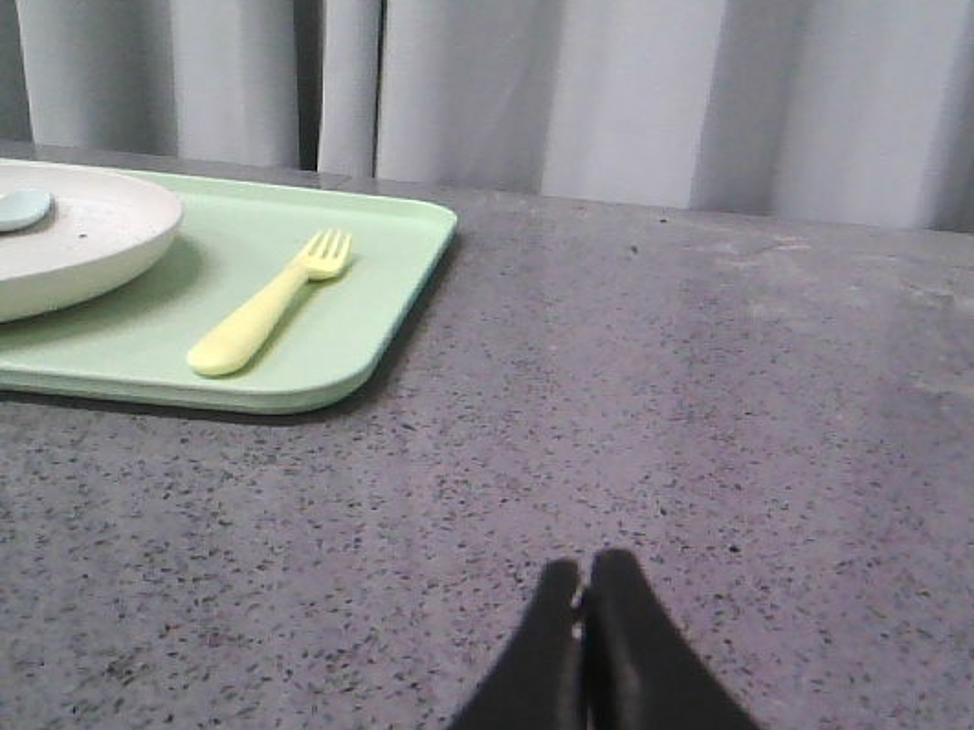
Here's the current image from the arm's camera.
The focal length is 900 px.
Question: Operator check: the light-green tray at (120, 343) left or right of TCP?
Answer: left

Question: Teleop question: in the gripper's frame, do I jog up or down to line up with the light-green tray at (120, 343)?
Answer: down

